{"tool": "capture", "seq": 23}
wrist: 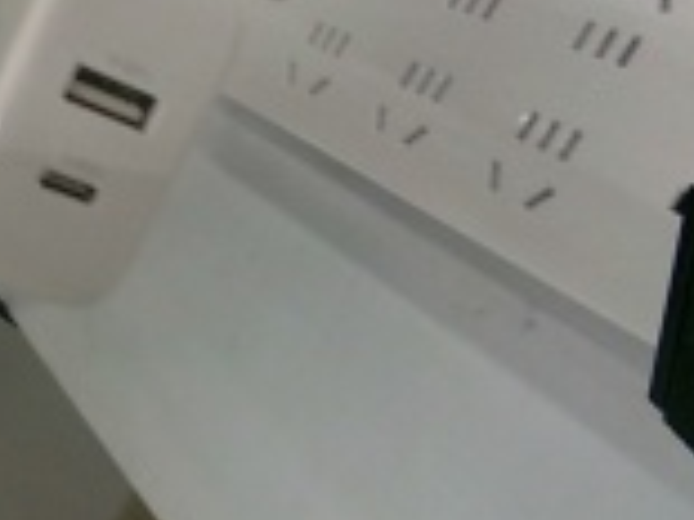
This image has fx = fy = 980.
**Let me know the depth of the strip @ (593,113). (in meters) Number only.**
0.243

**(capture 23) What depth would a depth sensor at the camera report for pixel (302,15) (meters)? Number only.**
0.311

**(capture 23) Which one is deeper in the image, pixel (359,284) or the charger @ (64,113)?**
pixel (359,284)

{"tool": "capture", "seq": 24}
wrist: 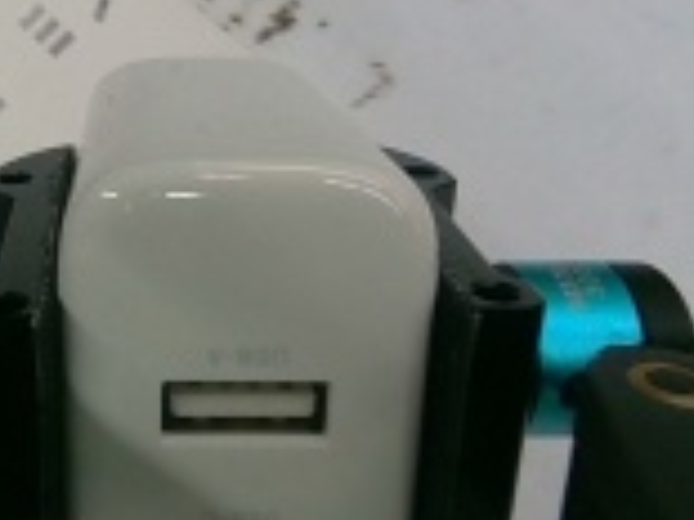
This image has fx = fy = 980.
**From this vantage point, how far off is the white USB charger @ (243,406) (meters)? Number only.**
0.080

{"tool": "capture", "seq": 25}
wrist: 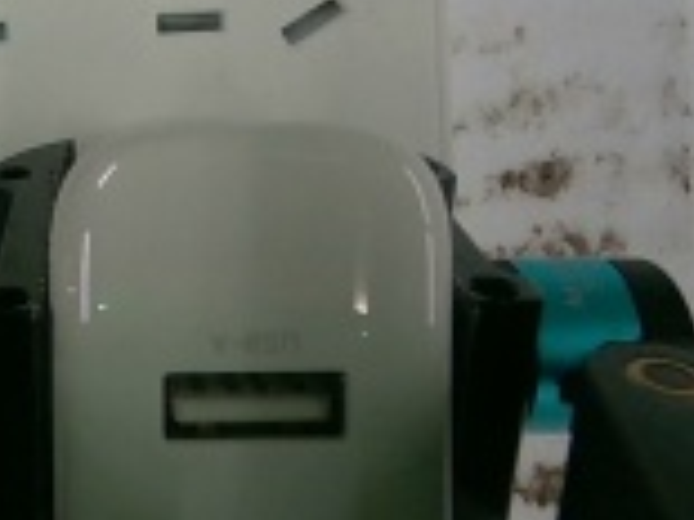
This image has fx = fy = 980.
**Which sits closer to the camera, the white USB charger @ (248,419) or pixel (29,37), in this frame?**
white USB charger @ (248,419)

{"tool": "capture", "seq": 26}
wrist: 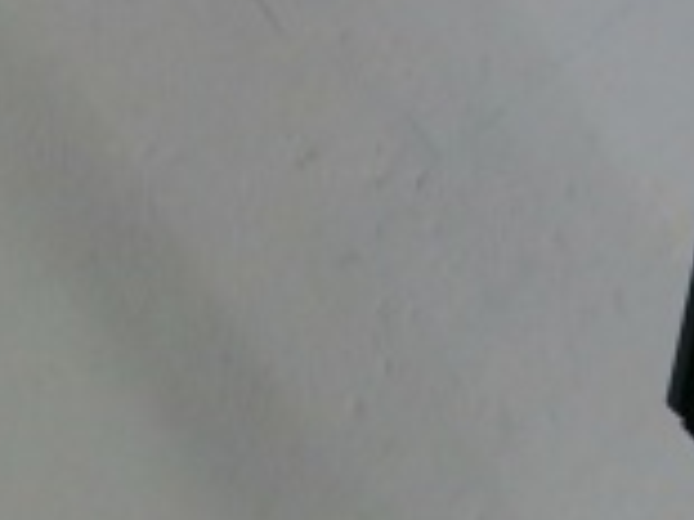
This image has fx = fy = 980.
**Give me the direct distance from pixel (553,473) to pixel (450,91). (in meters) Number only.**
0.101

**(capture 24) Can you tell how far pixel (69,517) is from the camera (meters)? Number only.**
0.083

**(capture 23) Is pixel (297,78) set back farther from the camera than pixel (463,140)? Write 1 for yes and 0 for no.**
1

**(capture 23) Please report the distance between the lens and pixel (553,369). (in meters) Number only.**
0.262

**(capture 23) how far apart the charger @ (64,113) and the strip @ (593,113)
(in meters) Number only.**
0.158

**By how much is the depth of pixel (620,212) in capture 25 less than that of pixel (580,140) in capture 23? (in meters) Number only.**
0.087

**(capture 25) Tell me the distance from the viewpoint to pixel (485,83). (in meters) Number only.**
0.149

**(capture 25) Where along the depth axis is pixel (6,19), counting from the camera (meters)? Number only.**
0.106

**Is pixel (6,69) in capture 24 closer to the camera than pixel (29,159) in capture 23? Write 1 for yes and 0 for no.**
0

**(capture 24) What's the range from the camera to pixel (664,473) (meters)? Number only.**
0.070

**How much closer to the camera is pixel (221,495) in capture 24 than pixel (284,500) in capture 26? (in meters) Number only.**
0.170

